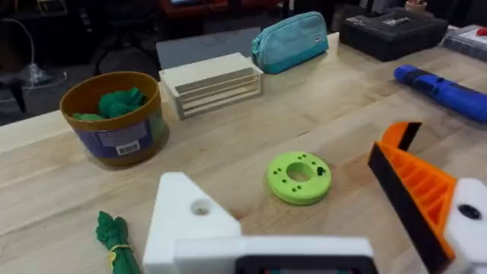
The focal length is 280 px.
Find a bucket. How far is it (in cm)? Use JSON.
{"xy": [120, 139], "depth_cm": 39.0}
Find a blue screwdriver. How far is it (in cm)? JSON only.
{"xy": [464, 100], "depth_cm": 49.6}
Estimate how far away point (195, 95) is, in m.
0.53
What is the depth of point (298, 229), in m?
0.35
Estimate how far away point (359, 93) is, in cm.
58.4
